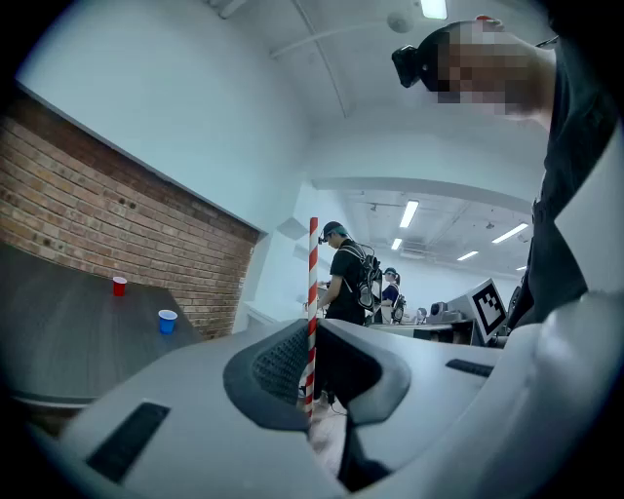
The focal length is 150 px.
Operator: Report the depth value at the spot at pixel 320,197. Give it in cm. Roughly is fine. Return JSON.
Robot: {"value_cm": 238}
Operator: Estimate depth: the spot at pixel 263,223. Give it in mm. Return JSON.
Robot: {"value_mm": 1413}
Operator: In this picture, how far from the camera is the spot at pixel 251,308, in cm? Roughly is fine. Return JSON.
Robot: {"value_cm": 117}
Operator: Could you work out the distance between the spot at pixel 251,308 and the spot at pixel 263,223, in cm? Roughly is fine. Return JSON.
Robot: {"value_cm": 81}
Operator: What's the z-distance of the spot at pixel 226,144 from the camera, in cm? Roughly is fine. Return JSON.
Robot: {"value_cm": 90}
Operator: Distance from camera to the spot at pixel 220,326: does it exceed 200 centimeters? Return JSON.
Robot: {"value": false}
